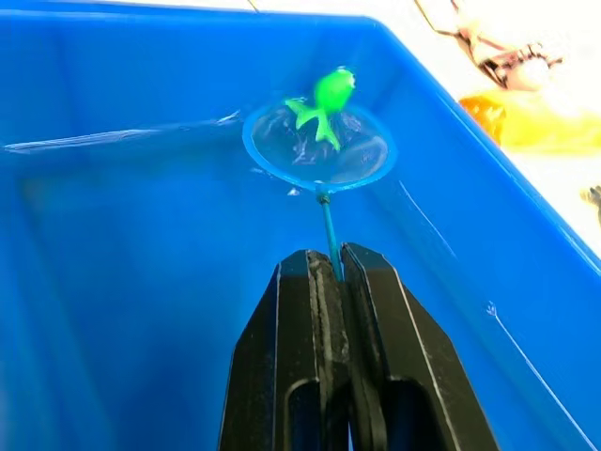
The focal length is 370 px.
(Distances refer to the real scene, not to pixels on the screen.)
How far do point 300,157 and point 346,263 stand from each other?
0.087m

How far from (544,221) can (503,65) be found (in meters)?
0.378

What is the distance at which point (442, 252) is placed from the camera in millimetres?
197

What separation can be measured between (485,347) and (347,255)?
0.461 feet

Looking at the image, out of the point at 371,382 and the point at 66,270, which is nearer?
the point at 371,382

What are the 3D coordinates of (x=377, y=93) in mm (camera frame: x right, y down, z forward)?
(44, -74, 209)

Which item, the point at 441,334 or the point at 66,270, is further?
the point at 66,270

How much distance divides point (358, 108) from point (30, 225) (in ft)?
0.481

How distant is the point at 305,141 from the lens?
0.165m

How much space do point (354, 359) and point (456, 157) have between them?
14.9cm

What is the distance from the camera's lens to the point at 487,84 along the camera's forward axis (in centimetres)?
44.4

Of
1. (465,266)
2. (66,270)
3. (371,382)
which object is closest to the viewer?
(371,382)

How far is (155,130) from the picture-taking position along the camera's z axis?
17.5 cm

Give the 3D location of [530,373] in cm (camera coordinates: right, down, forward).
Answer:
(10.9, 7.0, 17.3)

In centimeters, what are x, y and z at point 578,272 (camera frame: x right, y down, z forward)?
(11.5, 2.0, 15.1)

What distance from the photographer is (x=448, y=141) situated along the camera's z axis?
0.605 ft

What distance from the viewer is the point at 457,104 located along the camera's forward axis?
183 mm

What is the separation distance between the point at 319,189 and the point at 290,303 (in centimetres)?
8.5

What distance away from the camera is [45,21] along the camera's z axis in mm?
119

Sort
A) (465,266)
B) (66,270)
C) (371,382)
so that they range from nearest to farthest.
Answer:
(371,382), (66,270), (465,266)

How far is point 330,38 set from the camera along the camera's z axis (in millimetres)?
188

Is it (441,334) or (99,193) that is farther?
(99,193)

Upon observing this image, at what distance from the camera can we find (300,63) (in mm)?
190
